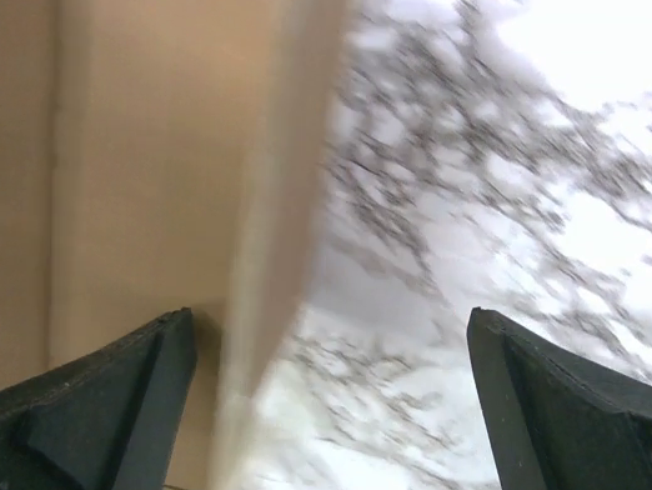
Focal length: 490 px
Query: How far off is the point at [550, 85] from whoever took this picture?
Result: I'd say 31.9 cm.
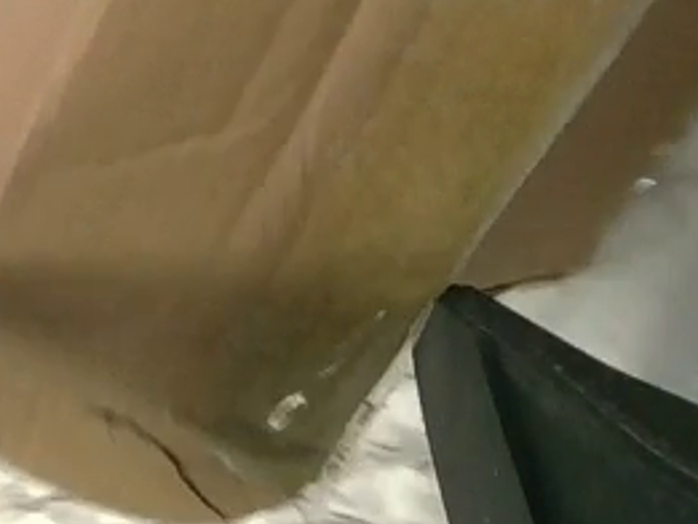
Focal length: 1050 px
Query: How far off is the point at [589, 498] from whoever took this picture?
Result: I'd say 9.5 cm.
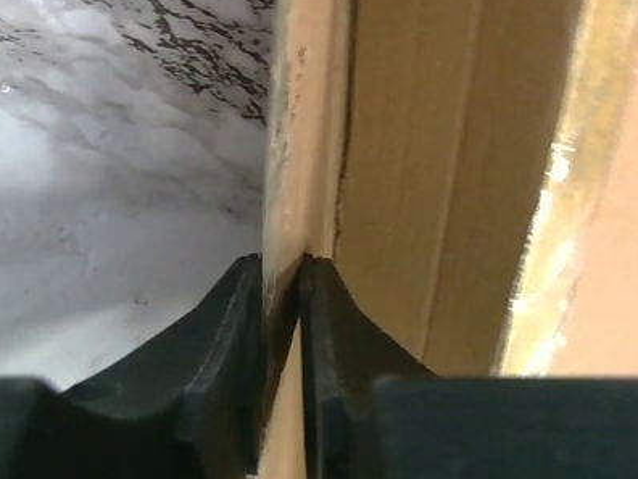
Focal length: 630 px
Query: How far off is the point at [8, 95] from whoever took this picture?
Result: I'd say 11.0 cm.
